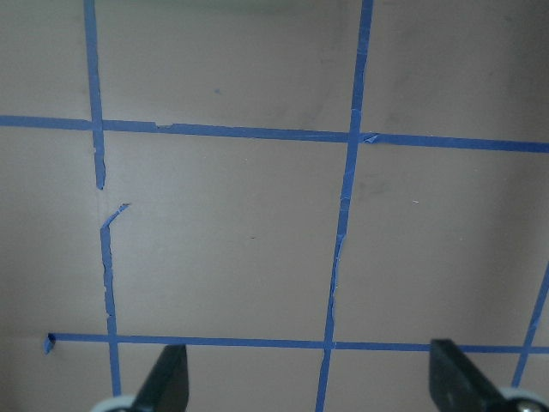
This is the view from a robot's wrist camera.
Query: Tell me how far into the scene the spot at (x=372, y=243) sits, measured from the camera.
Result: 42.0 cm.
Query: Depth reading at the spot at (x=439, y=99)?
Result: 37.4 cm.
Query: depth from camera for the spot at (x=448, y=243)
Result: 42.3 cm.
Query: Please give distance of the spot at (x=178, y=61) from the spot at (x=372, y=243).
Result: 26.1 cm.
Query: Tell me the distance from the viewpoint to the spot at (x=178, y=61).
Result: 35.6 cm.
